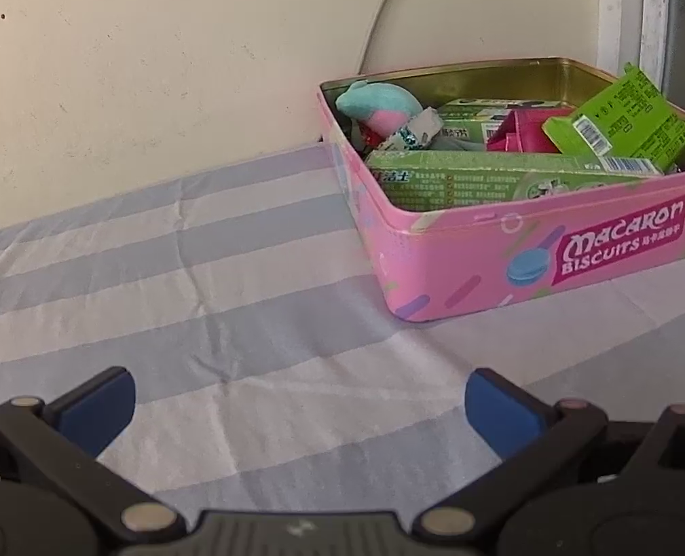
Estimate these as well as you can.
**How far back from the lens is the spot at (x=168, y=79) (metres)? No need to be exact. Number only.**
0.44

**Is it the pink box at (x=520, y=132) or the pink macaron biscuit tin at (x=616, y=258) that's farther from the camera?**
pink box

**Compute the depth of the teal plush toy at (x=375, y=105) in camera coordinates. Use metres. No need to be exact. Number only.**
0.41

**Estimate the camera's range to the long green box at (x=500, y=184). Use metres. No need to be exact. Number only.**
0.29

**From where this photo was taken, how far away is the spot at (x=544, y=378) (metres)? No need to be exact. Number only.**
0.24

**What's the depth of the spot at (x=418, y=192) in this frame (metres)? No need to be exact. Number only.**
0.31

